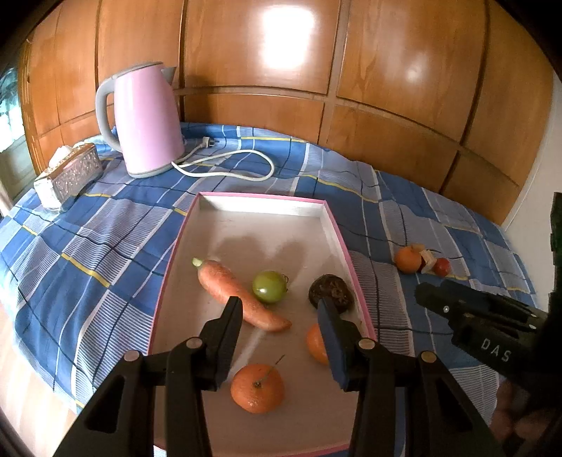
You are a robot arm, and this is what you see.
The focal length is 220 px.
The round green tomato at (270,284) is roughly 0.032 meters across.
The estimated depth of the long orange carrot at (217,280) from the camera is 0.189 meters.
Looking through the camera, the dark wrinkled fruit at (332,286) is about 0.206 meters away.
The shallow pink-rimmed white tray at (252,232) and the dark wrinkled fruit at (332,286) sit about 0.129 meters from each other.
